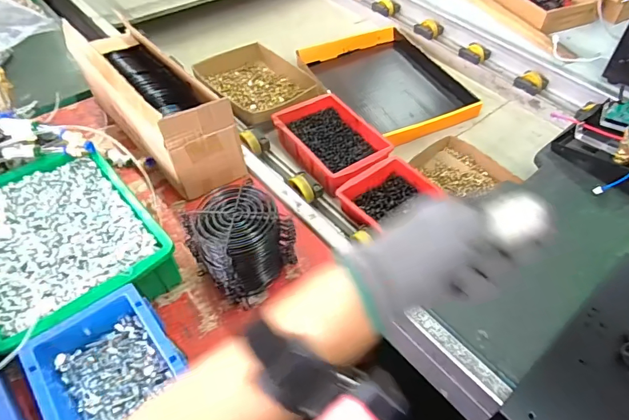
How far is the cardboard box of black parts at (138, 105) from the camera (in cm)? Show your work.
Opposite edges: (64, 20), (218, 188)
True size ≈ 34.5 cm
Apparent size = √((218 - 64)² + (188 - 20)²) = 228 px
Focal length ≈ 420 px
Depth = focal length · true size / apparent size = 420 · 34.5 / 228 = 63.6 cm
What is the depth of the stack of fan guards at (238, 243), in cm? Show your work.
Opposite edges: (183, 212), (260, 298)
True size ≈ 13.7 cm
Apparent size = √((260 - 183)² + (298 - 212)²) = 115 px
Depth = focal length · true size / apparent size = 420 · 13.7 / 115 = 50.0 cm
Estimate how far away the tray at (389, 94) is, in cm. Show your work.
Opposite edges: (297, 51), (481, 108)
True size ≈ 42.5 cm
Apparent size = √((481 - 297)² + (108 - 51)²) = 193 px
Depth = focal length · true size / apparent size = 420 · 42.5 / 193 = 92.5 cm
